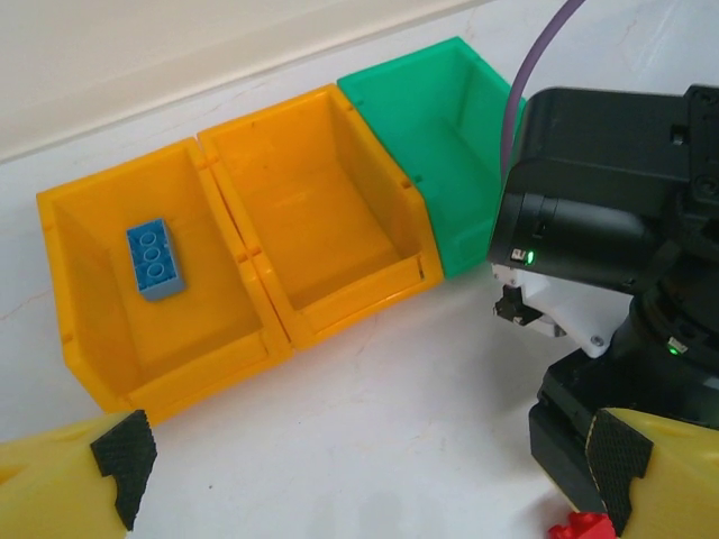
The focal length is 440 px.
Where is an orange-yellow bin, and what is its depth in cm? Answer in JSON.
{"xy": [330, 218], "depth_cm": 38.6}
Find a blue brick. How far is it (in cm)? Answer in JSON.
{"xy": [158, 275], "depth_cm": 33.9}
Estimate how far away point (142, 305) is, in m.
0.35
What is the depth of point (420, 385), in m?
0.32
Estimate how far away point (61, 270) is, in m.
0.28
